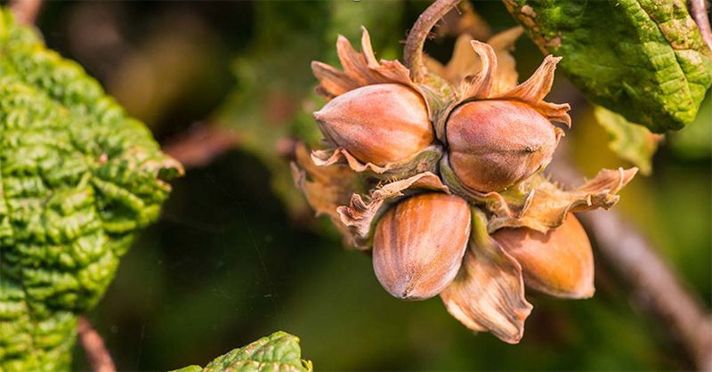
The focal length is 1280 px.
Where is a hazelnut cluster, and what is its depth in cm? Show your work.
Position in the image: (453, 180)
Opposite edges: (314, 62), (592, 295)
Apparent size = sqrt((592 - 314)**2 + (295 - 62)**2) = 363 px
Physical size ~ 5.8 cm
Distance from the camera = focal length * physical size / apparent size = 1280 * 5.8 / 363 = 20.5 cm
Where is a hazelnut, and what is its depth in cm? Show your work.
Position in the image: (377, 123)
Opposite edges: (314, 117), (432, 126)
Apparent size = sqrt((432 - 314)**2 + (126 - 117)**2) = 118 px
Physical size ~ 1.9 cm
Distance from the camera = focal length * physical size / apparent size = 1280 * 1.9 / 118 = 20.6 cm
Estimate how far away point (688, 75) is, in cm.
21.2
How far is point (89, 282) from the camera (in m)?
0.237
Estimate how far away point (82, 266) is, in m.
0.235
